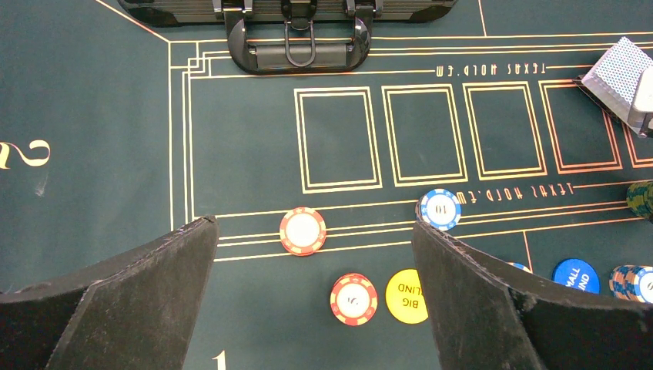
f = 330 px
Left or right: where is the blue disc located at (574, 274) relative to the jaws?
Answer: Right
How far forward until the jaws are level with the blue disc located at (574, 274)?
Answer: 6.5 centimetres
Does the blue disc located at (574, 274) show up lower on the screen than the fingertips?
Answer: Yes
